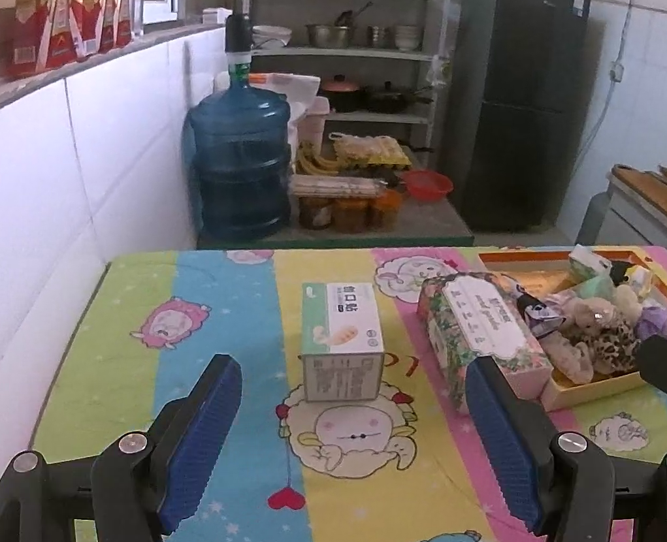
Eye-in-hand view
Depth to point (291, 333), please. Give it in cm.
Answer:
41.5
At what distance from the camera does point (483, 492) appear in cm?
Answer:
27.1
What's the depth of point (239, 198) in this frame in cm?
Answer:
105.6
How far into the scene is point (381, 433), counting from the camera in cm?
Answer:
31.9
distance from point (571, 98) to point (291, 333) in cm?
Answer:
215.1
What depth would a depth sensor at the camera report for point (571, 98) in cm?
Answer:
177.5
